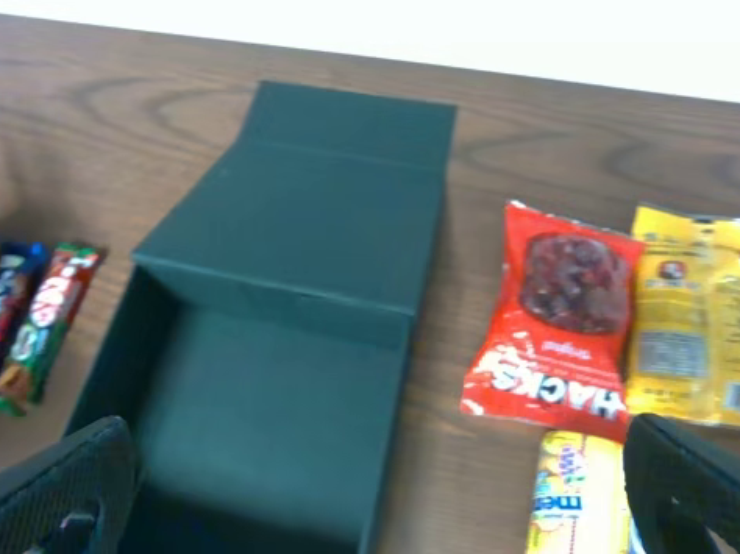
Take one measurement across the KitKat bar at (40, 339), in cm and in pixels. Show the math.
Actual span ≈ 14.0 cm
Edges: (6, 411), (86, 246)
Span in pixels = sqrt((86 - 6)^2 + (411 - 246)^2) = 183 px
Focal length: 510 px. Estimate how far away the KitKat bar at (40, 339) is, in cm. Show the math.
Distance from the camera = focal length * actual span / span in pixels = 510 * 14.0 / 183 = 39.0 cm
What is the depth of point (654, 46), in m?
0.460
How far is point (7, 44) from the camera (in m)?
0.550
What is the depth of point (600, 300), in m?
0.371
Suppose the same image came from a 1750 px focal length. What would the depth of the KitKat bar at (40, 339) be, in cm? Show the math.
Distance from the camera = focal length * actual span / span in pixels = 1750 * 14.0 / 183 = 133.9 cm
